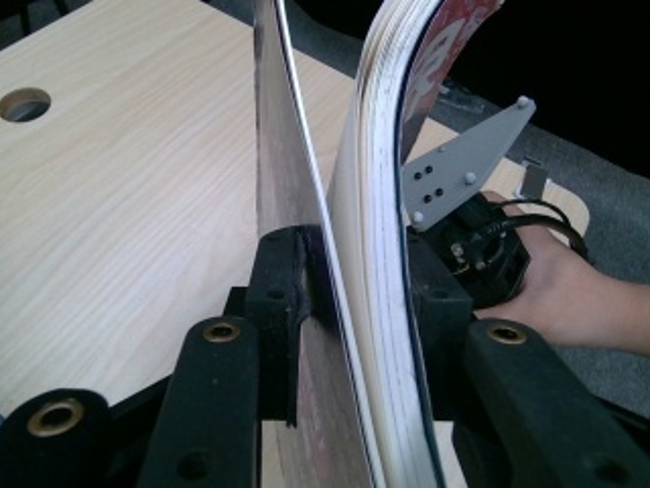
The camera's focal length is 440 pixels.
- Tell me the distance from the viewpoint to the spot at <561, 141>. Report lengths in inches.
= 55.5
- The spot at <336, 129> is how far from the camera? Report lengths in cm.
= 45.3
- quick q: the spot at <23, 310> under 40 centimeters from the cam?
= yes
